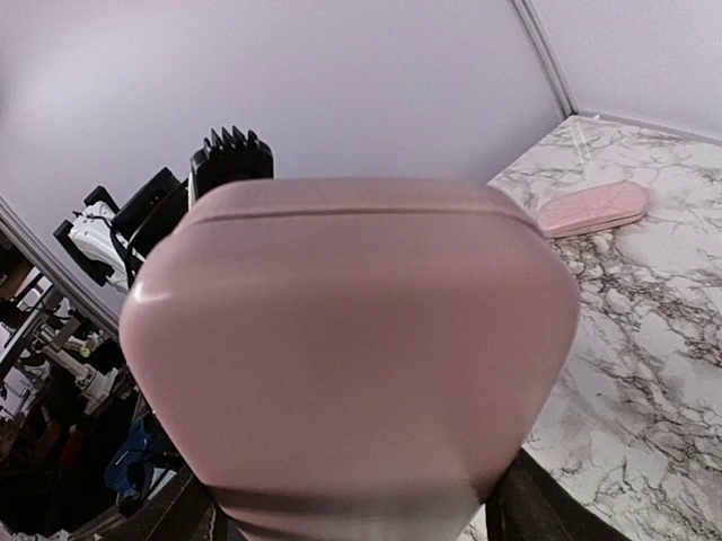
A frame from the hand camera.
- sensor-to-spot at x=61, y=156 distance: 20.8 inches
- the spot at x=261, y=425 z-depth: 2.6 inches
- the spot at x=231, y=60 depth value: 21.8 inches
